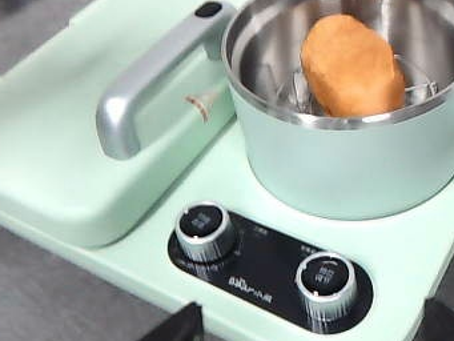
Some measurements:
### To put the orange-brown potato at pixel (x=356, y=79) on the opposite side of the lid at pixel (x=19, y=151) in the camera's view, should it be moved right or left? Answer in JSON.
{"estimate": "left"}

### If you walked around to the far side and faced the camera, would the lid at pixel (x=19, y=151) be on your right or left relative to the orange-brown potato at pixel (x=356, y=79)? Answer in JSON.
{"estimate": "right"}

